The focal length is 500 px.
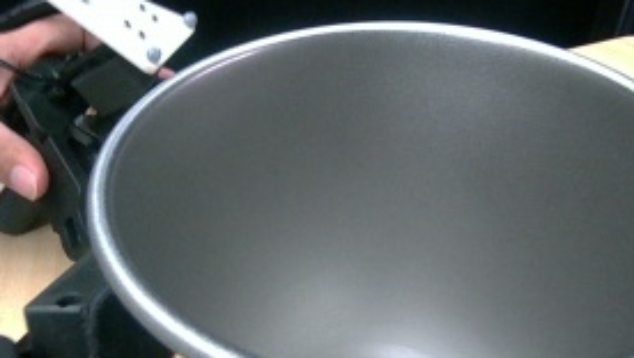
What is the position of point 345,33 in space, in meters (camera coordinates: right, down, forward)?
(0.006, -0.032, 0.111)

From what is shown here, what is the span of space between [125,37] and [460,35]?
0.527 feet

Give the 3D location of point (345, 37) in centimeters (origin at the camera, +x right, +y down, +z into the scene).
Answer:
(0.6, -3.1, 11.1)

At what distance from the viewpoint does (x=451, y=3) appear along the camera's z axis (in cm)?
114.4

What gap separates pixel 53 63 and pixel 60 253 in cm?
11.3

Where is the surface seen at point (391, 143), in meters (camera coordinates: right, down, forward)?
(0.018, -0.009, 0.122)

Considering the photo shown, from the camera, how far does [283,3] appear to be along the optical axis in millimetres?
994

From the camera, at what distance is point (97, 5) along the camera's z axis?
217mm

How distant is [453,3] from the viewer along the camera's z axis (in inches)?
45.10

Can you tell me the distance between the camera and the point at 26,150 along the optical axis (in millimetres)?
230

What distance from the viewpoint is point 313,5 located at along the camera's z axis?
102.1 cm

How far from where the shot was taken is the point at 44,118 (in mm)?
232

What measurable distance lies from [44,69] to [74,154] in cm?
4.2

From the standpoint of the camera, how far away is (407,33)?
0.112 metres

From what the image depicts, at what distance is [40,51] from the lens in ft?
0.824
